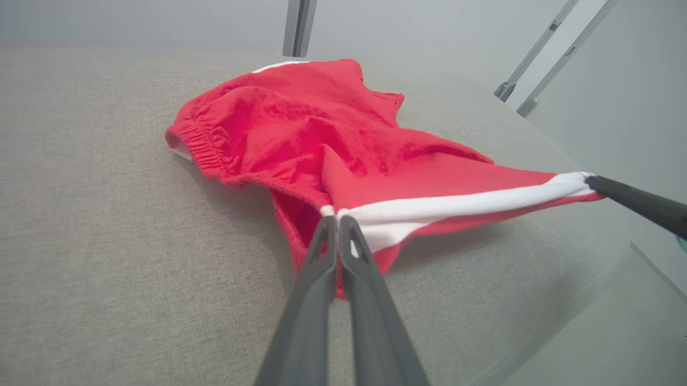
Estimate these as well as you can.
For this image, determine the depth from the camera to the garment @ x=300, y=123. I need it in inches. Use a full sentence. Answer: Relative to the camera, the garment @ x=300, y=123 sits at a depth of 8.7 in.
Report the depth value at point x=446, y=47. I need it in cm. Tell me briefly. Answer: Point x=446, y=47 is at a depth of 86.2 cm.
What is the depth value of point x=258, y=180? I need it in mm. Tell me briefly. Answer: The distance between the lens and point x=258, y=180 is 169 mm.
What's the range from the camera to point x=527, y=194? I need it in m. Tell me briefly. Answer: In camera coordinates, point x=527, y=194 has a depth of 0.179 m.
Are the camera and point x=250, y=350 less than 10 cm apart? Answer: no
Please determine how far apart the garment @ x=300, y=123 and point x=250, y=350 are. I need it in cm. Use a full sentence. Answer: Taking depth into account, the garment @ x=300, y=123 and point x=250, y=350 are 17.2 cm apart.
